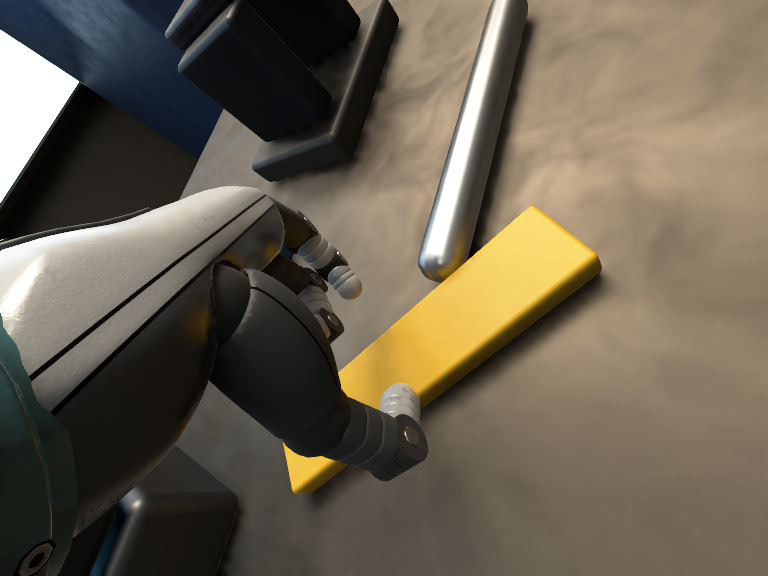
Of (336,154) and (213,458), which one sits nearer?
(213,458)

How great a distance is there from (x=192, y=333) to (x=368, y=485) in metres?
0.160

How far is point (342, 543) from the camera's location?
0.608ft

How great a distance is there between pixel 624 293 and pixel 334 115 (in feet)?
0.887

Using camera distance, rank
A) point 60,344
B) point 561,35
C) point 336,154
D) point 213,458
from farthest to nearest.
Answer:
point 336,154, point 213,458, point 561,35, point 60,344

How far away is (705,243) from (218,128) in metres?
0.721

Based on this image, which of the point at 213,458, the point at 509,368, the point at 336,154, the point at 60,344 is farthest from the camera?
the point at 336,154

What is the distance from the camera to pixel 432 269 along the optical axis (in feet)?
0.628

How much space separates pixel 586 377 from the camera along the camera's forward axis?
14.8cm

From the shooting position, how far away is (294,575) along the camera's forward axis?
19.5 cm

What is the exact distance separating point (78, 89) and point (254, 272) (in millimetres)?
1845

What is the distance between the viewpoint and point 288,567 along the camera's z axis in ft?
0.655

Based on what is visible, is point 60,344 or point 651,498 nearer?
point 60,344

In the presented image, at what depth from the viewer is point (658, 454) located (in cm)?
12.6

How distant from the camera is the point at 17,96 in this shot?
123.9cm

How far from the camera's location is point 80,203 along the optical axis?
1404mm

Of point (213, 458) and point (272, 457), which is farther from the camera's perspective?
point (213, 458)

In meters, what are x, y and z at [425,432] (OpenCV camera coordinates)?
(0.021, 0.074, 0.181)

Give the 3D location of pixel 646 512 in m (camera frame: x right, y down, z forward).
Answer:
(0.091, 0.078, 0.122)

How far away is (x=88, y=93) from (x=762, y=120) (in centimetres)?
191.1

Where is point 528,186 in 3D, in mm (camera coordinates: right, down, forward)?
(82, -58, 201)

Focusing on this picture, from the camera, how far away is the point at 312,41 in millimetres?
364

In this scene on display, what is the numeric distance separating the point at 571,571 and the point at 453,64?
0.328 meters
